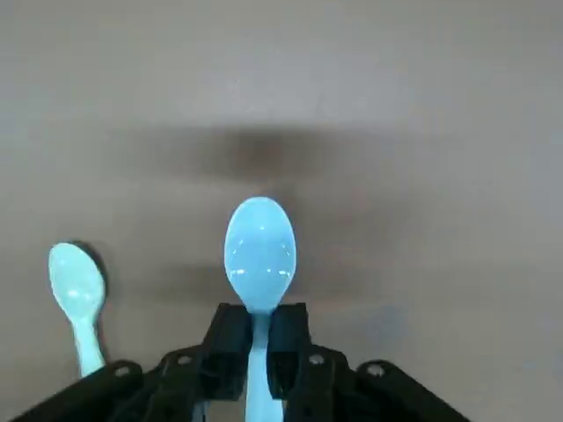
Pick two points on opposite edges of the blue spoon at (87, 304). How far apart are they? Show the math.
True size ≈ 2.7 cm
Endpoints: (64, 312), (103, 299)
Size in pixels = √((103 - 64)² + (312 - 299)²) = 41 px
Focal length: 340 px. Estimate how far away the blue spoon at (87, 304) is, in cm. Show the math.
Depth = focal length × true size / size in pixels = 340 × 2.7 / 41 = 22.4 cm
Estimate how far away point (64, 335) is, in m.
0.236
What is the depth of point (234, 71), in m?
0.200
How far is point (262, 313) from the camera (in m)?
0.143
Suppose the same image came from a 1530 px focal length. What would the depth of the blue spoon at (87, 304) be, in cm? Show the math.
Depth = focal length × true size / size in pixels = 1530 × 2.7 / 41 = 100.8 cm
